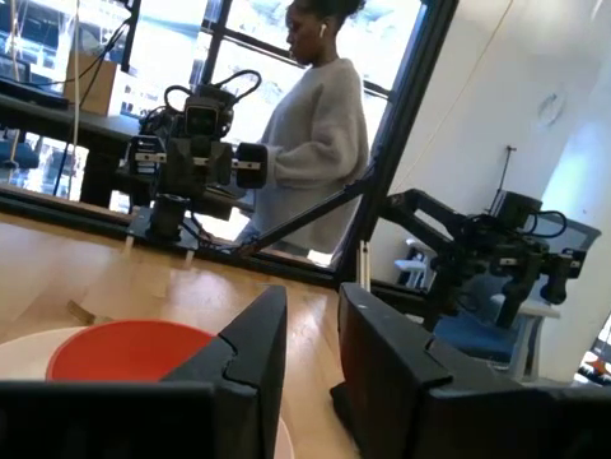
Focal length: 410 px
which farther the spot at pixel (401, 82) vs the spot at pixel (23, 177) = The spot at pixel (23, 177)
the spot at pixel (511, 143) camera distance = 3.45 metres
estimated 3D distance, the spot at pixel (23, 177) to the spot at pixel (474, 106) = 3.18 metres
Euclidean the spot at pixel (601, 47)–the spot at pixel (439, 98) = 1.27 metres
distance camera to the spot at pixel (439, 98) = 3.29 metres
